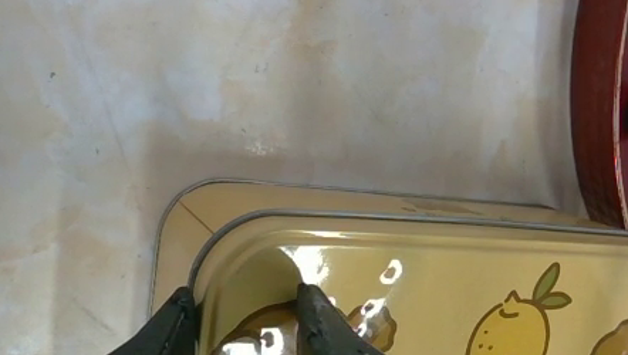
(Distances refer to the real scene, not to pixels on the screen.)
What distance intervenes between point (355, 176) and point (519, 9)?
0.089 m

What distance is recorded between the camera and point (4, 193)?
6.59 inches

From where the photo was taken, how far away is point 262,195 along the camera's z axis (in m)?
0.184

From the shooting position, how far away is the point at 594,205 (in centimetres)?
26.9

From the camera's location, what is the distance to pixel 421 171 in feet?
0.769

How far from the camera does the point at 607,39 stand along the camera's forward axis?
9.22 inches

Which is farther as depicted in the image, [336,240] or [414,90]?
[414,90]

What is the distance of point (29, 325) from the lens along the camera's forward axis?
0.177m

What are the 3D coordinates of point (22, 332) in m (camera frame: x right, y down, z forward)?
(-0.090, 0.048, 0.177)

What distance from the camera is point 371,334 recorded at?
0.159 m

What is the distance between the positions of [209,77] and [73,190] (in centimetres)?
5.4

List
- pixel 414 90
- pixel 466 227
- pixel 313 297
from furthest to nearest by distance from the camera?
pixel 414 90 → pixel 466 227 → pixel 313 297

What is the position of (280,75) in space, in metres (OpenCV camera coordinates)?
(-0.011, -0.032, 0.201)

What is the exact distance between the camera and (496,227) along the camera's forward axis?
17.5 cm

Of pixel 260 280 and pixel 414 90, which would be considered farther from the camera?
pixel 414 90

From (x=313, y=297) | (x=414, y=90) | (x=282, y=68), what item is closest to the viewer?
(x=313, y=297)

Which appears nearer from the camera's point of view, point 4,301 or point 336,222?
point 336,222

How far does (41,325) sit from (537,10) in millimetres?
209

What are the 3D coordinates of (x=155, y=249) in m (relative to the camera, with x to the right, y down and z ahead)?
(-0.051, 0.023, 0.192)

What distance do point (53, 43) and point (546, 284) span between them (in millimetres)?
155

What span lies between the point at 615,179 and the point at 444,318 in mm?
115

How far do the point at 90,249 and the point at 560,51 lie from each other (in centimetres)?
19.2

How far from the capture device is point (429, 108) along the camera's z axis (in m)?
0.231
